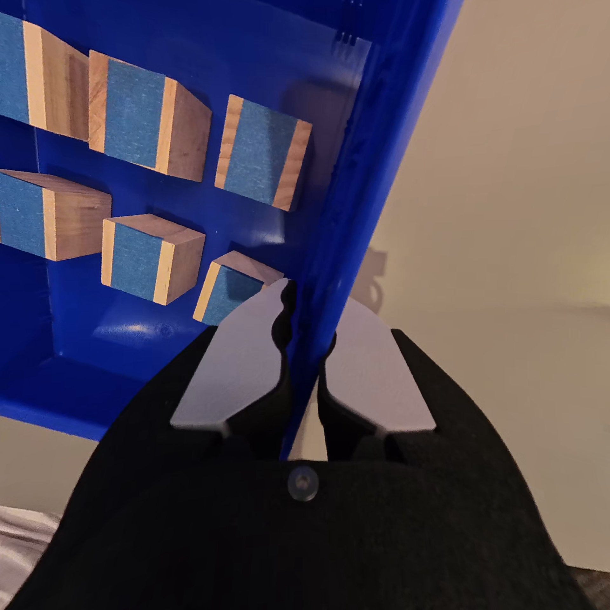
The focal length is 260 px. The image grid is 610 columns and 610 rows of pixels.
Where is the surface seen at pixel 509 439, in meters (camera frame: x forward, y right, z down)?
(0.222, 0.177, 0.117)

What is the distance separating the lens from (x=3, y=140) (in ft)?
0.467

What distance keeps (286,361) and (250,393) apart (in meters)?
0.015

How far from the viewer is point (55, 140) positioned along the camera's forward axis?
15.5 centimetres

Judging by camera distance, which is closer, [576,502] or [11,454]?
[576,502]

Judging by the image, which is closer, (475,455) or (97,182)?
(475,455)

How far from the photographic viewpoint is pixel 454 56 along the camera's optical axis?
0.440ft

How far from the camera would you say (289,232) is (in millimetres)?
165

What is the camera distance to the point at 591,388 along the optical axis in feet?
0.650

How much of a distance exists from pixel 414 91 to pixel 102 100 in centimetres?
13.5

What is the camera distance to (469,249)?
0.552ft

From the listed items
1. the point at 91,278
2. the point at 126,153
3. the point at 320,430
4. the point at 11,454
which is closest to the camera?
the point at 126,153

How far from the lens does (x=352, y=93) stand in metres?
0.137

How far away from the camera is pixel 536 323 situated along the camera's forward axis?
0.183m

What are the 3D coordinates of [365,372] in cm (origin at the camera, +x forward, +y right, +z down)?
(7.7, 1.8, 2.0)

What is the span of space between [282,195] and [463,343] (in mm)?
168

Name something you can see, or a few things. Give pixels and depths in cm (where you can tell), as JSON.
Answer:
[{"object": "striped cubes", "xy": [260, 152], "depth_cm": 12.0}, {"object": "blue bin", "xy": [333, 231]}]
